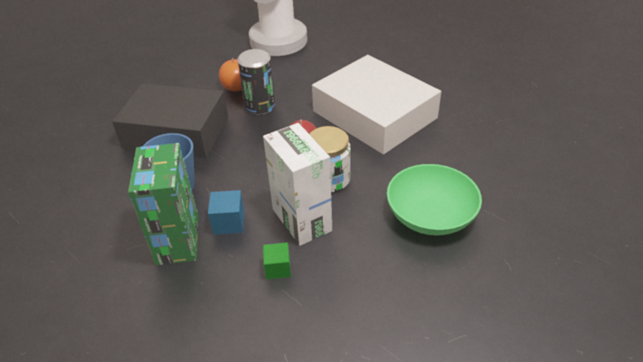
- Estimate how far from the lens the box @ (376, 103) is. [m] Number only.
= 1.076
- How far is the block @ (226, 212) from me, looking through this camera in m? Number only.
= 0.897
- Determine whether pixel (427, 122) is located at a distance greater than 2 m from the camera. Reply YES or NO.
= NO
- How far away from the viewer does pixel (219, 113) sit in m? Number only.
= 1.120
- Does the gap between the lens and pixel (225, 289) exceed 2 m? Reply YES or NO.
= NO
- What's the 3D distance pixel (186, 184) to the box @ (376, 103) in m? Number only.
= 0.406
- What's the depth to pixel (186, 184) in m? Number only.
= 0.880
